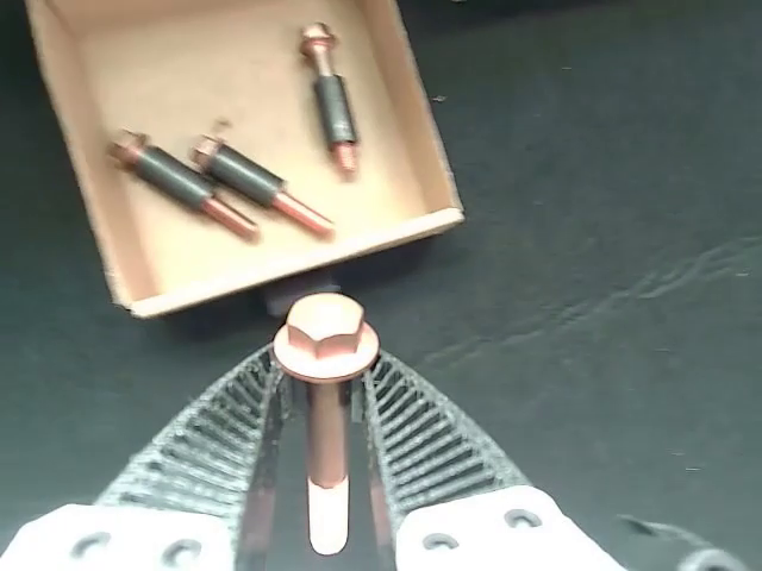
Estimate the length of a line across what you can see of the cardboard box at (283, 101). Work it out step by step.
Actual size ≈ 15.7 cm
Endpoints: (72, 163), (414, 64)
Apparent size = √((414 - 72)² + (163 - 64)²) = 356 px
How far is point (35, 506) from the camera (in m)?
0.241
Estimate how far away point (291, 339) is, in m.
0.123
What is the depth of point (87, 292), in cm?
25.5
